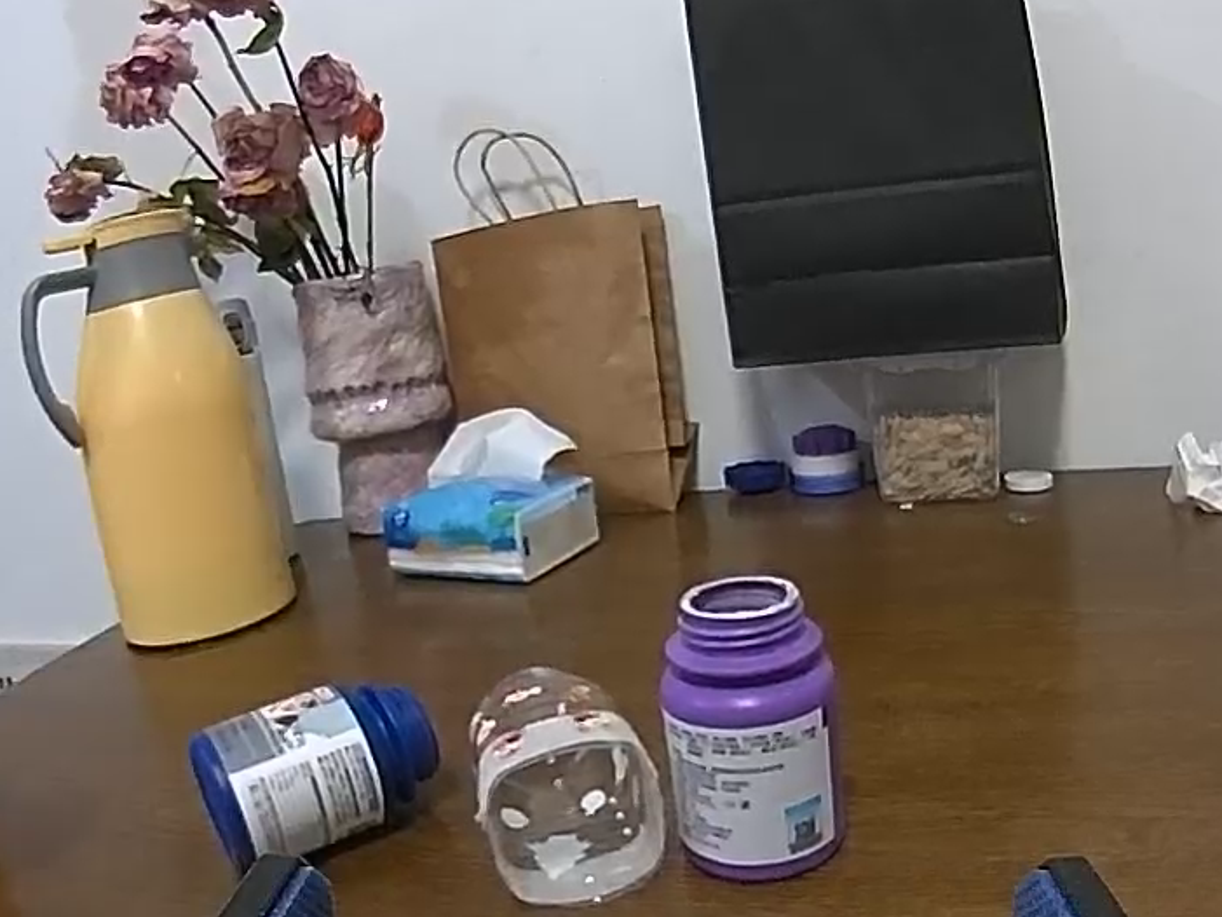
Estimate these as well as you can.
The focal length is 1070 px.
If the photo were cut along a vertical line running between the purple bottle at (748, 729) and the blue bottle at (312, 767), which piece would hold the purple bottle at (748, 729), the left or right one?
right
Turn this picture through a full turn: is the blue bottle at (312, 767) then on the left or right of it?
left
